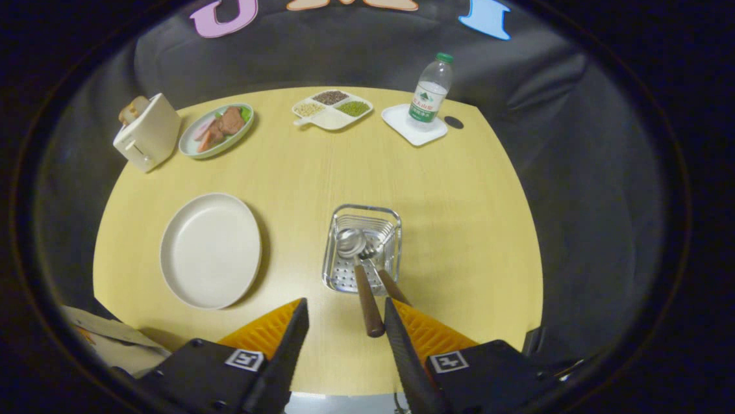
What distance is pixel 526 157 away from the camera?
0.560m

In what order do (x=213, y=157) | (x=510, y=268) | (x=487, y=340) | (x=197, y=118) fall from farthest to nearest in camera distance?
(x=197, y=118) > (x=213, y=157) > (x=510, y=268) > (x=487, y=340)

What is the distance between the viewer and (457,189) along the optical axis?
38.9cm

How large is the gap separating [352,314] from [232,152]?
0.435m

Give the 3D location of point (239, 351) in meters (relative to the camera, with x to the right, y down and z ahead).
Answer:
(-0.052, 0.066, 0.055)

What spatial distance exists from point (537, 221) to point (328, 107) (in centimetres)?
71.8

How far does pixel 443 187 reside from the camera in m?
0.387

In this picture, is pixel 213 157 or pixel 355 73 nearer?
pixel 213 157

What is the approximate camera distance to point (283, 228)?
32.2cm

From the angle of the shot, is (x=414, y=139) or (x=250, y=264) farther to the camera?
(x=414, y=139)

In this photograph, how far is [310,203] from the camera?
346mm

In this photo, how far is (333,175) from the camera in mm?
375

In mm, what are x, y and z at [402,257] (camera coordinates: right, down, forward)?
(55, 88, 320)

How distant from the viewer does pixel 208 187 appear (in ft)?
1.120

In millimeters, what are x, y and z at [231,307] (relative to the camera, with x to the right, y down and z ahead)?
(-213, 177, 247)

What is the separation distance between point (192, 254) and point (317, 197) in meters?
0.256

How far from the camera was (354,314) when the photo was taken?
272 mm

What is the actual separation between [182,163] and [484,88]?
0.861 m

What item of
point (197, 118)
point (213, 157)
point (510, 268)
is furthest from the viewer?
point (197, 118)

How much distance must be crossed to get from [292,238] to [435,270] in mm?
235

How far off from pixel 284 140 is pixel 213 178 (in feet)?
0.573

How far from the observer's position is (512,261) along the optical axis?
33.2 cm

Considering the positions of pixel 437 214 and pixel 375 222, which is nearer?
pixel 375 222
